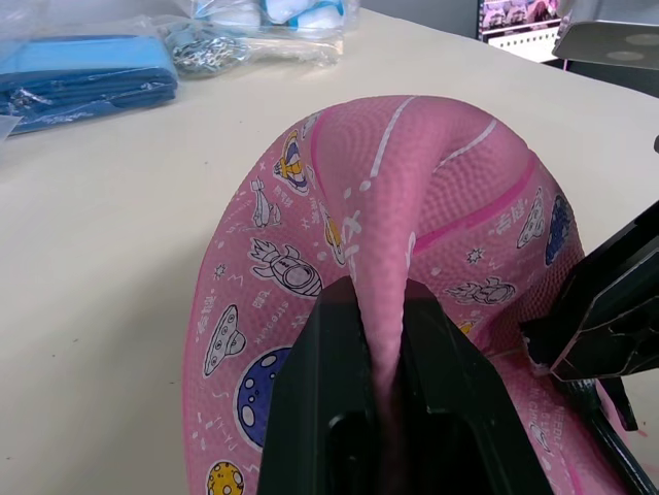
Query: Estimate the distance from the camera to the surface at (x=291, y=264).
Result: 11.9 cm, roughly.
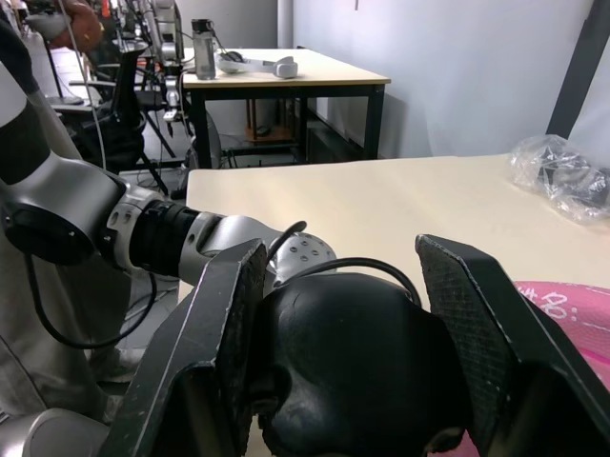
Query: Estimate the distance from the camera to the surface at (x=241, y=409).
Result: 6.7 cm, roughly.
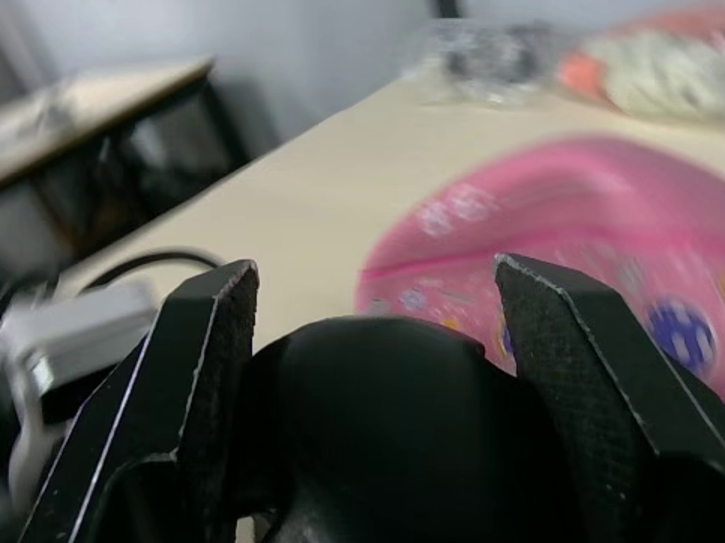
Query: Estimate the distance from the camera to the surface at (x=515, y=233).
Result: 22.1 cm, roughly.
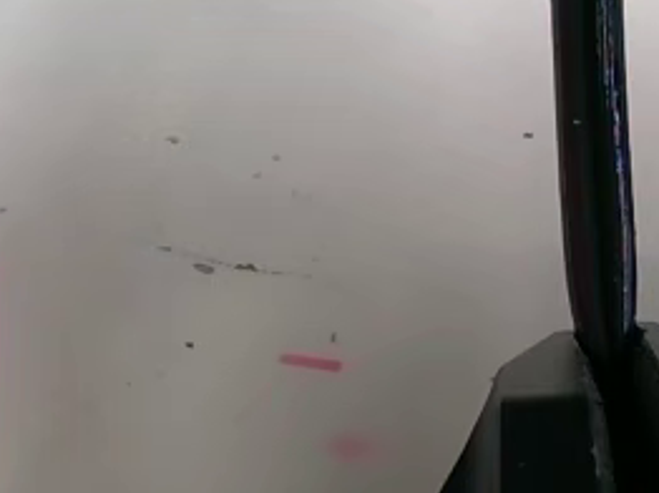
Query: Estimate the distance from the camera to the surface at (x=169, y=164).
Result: 21.2 cm, roughly.
